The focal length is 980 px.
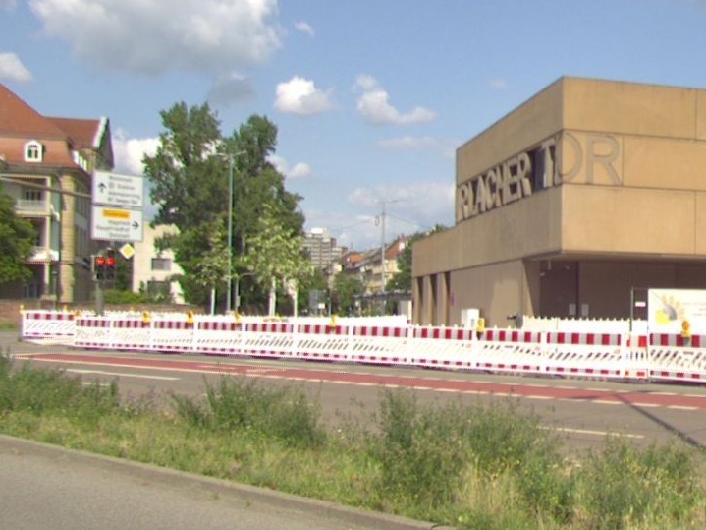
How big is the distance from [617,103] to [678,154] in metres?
2.24

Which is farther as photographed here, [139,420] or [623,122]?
[623,122]

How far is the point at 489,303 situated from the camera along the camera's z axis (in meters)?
33.1

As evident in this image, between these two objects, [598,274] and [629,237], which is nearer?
[629,237]

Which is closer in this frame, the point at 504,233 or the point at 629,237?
the point at 629,237

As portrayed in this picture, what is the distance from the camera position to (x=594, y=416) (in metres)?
13.6

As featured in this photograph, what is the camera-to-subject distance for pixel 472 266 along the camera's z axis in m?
35.6

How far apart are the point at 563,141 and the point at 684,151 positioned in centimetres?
367

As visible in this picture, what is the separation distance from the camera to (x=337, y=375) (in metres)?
22.5

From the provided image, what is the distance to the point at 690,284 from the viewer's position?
3053cm

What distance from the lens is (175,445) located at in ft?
34.1

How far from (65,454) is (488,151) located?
25879 millimetres

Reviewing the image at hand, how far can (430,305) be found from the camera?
4362 centimetres

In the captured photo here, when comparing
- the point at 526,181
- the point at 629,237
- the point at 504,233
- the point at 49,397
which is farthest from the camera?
the point at 504,233

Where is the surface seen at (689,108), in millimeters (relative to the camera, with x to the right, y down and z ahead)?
(9502, -4331, 26570)

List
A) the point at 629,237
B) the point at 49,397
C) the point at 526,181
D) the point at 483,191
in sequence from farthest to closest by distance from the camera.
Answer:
the point at 483,191 > the point at 526,181 > the point at 629,237 > the point at 49,397

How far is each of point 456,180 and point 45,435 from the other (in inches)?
1157

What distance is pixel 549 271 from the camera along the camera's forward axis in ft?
93.5

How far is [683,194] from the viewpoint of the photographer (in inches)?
1041

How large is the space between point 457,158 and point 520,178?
875cm

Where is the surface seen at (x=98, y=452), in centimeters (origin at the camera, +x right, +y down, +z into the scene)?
(-225, 167, 954)

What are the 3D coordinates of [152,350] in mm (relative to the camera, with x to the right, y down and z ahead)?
(-6117, 2627, 32744)

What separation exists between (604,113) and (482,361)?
24.4ft
